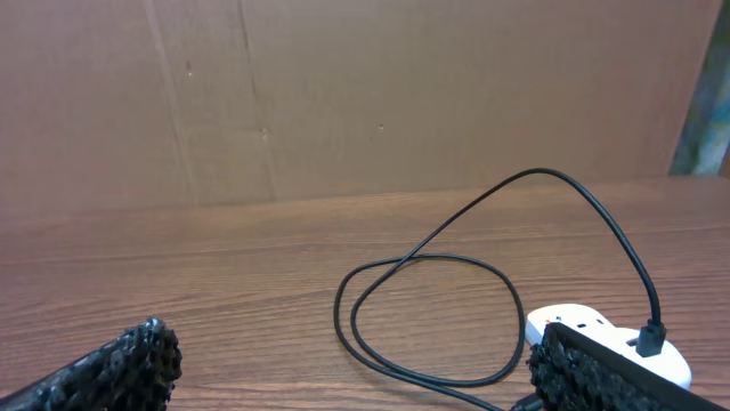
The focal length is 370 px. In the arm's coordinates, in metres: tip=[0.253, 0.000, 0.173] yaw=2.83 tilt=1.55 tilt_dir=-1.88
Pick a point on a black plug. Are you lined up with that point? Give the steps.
Black plug: at (653, 335)
Where the gripper would land if lowered straight down: below the picture
Offset right in the picture ≈ 0.175 m
Offset up in the picture ≈ 0.103 m
Picture right, in the arm's axes = (cos(yaw), sin(yaw)) = (cos(2.83), sin(2.83)) = (-0.952, 0.307)
Picture up, in the arm's axes = (-sin(yaw), cos(yaw)) = (-0.307, -0.952)
Move = offset right × picture right + offset up × picture up = 0.175 × (-0.952, 0.307) + 0.103 × (-0.307, -0.952) = (-0.198, -0.044) m
Target = tip + move = (0.253, 0.000) + (-0.198, -0.044) = (0.055, -0.044) m
Length of the move = √((-0.198)² + (-0.044)²) = 0.203 m
Lined up (within 0.02 m)? 0.203 ≥ 0.02, so no
